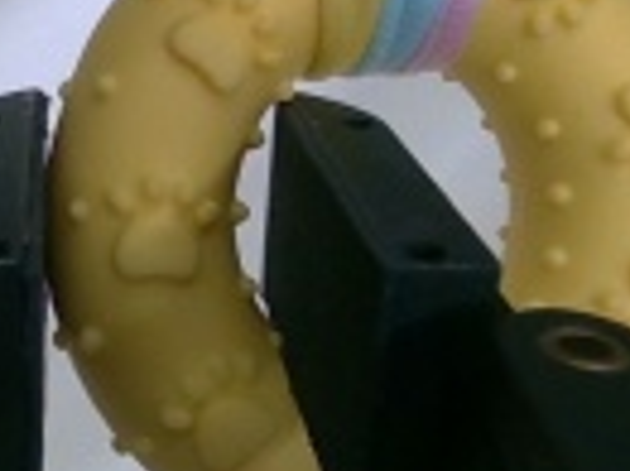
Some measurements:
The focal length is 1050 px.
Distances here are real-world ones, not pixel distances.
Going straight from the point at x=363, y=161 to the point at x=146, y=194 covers 1.8 cm.
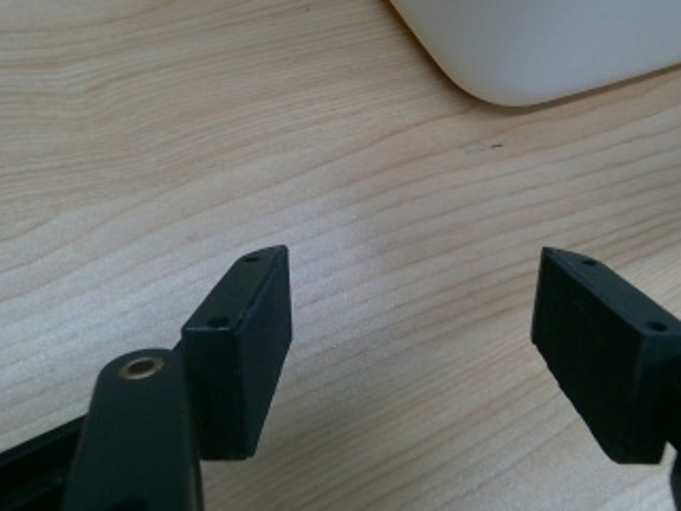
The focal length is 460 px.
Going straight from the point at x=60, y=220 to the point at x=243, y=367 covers 10.3 cm.
